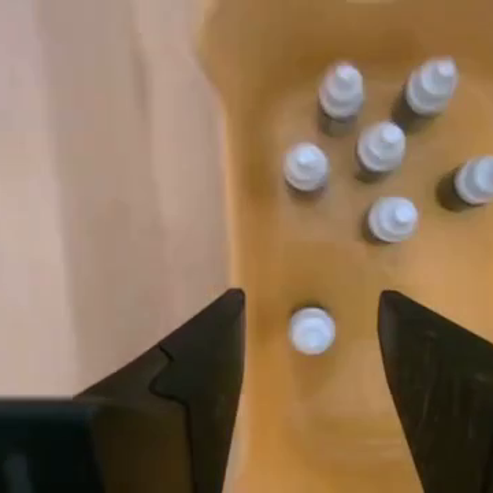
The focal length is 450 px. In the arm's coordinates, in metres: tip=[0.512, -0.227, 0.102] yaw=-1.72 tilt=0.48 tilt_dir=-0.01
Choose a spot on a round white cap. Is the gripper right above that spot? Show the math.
Round white cap: at (311, 329)
Where the gripper would land: (309, 310)
Gap right in the image ≈ 0.001 m
Gap up in the image ≈ -0.007 m
Image right, in the arm's axes = (cos(yaw), sin(yaw)) = (cos(-1.72), sin(-1.72)) = (-0.149, -0.989)
Image up, in the arm's axes = (-sin(yaw), cos(yaw)) = (0.989, -0.149)
Move = gap right · image right + gap up · image up = 0.001 · (-0.149, -0.989) + (-0.007) · (0.989, -0.149) = (-0.007, 0.000) m
Goal = tip + move = (0.512, -0.227) + (-0.007, 0.000) = (0.505, -0.227) m
Length of the move = √((-0.007)² + 0.000²) = 0.007 m
Lined up (within 0.02 m)? 0.007 < 0.02, so yes
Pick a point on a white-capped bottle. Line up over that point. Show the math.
White-capped bottle: at (432, 82)
Where the gripper would land: (309, 310)
Gap right in the image ≈ 0.046 m
Gap up in the image ≈ 0.084 m
Image right, in the arm's axes = (cos(yaw), sin(yaw)) = (cos(-1.72), sin(-1.72)) = (-0.149, -0.989)
Image up, in the arm's axes = (-sin(yaw), cos(yaw)) = (0.989, -0.149)
Move = gap right · image right + gap up · image up = 0.046 · (-0.149, -0.989) + 0.084 · (0.989, -0.149) = (0.076, -0.058) m
Goal = tip + move = (0.512, -0.227) + (0.076, -0.058) = (0.588, -0.285) m
Length of the move = √(0.076² + (-0.058)²) = 0.096 m
Lined up before moving (within 0.02 m)? 0.096 ≥ 0.02, so no
